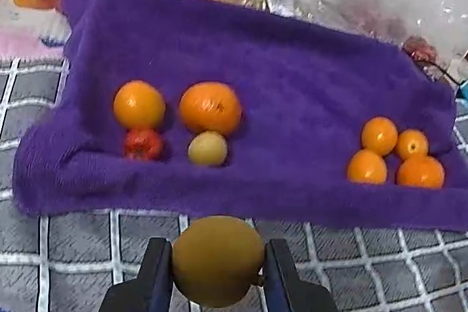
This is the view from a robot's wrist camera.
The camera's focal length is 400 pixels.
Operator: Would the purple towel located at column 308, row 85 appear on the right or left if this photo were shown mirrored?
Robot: Left.
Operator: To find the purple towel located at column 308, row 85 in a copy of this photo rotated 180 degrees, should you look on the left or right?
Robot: Left.
